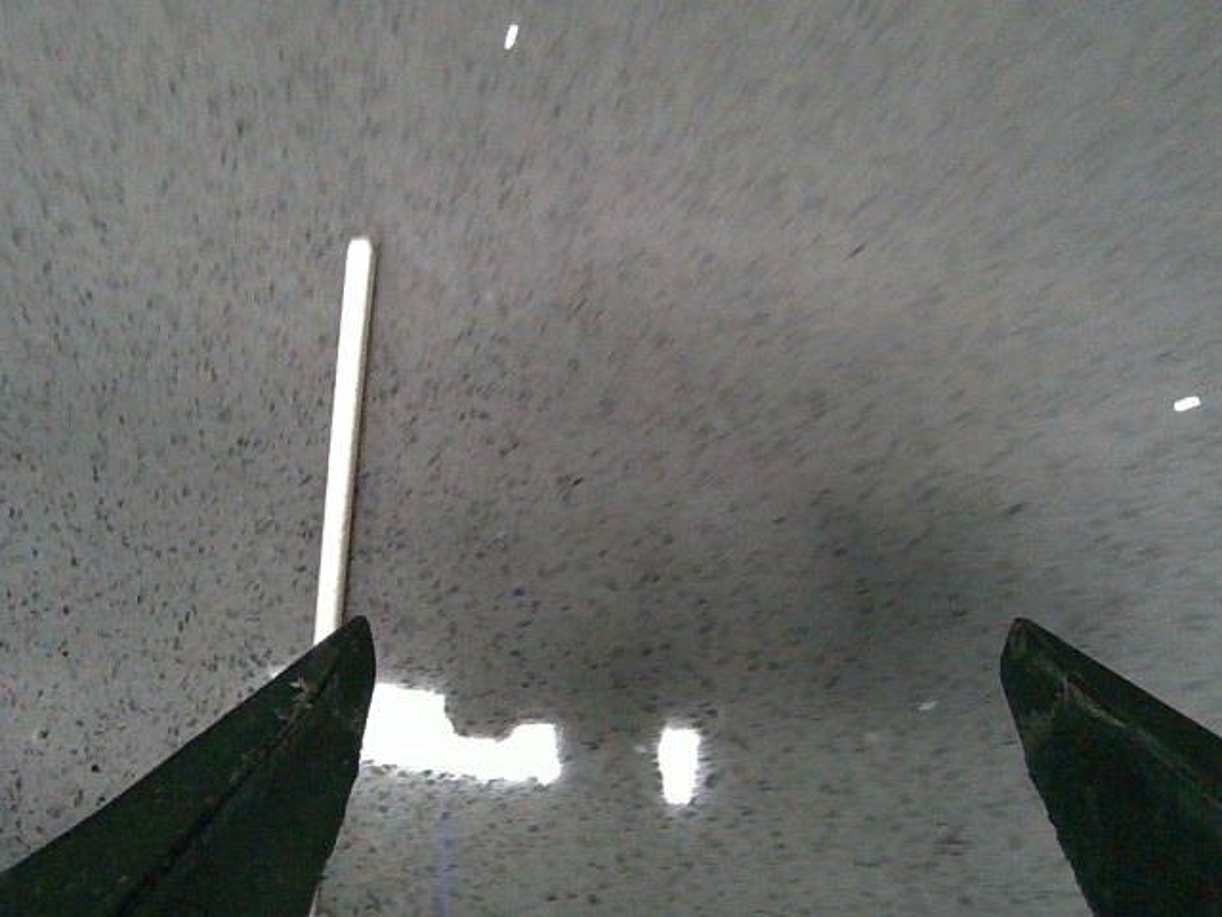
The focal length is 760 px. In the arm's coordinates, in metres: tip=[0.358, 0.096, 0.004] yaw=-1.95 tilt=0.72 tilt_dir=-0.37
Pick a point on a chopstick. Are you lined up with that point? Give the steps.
Chopstick: pixel (342, 440)
Spot straight below the gripper: (638, 627)
Gap right in the picture ~ -0.085 m
Gap up in the picture ~ 0.050 m
Picture right, in the arm's axes = (cos(yaw), sin(yaw)) = (cos(-1.95), sin(-1.95)) = (-0.370, -0.929)
Picture up, in the arm's axes = (-sin(yaw), cos(yaw)) = (0.929, -0.370)
Move = gap right * picture right + gap up * picture up = -0.085 * (-0.370, -0.929) + 0.050 * (0.929, -0.370) = (0.078, 0.060) m
New position = tip + move = (0.358, 0.096) + (0.078, 0.060) = (0.436, 0.156) m
Length of the move = sqrt(0.078**2 + 0.060**2) = 0.098 m
Lined up (within 0.02 m)? 0.098 >= 0.02, so no
